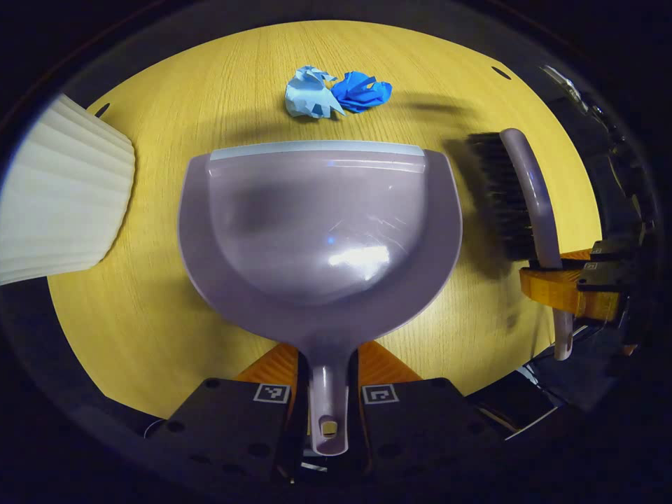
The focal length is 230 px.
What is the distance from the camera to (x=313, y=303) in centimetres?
16.1

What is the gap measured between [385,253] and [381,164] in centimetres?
8.3

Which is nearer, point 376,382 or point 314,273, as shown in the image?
point 376,382

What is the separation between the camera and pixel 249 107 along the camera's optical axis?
189mm

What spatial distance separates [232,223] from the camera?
166mm

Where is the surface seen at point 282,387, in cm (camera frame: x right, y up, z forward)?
(-2.2, -6.6, 7.6)

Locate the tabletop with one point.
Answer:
[159, 294]

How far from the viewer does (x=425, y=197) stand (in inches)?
6.82

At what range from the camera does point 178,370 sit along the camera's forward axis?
0.166 metres

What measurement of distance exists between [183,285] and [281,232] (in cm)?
11.5

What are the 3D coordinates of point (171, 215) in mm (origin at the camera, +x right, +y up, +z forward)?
(-164, 43, 175)

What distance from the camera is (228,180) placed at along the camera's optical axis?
0.159 meters

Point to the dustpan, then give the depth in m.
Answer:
(317, 223), 0.172 m

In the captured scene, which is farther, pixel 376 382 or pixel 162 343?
pixel 162 343

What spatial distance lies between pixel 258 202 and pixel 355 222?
3.18 inches

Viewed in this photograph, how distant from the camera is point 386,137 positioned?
20.1 cm

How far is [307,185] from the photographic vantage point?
0.554 ft

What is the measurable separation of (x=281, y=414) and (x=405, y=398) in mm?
49
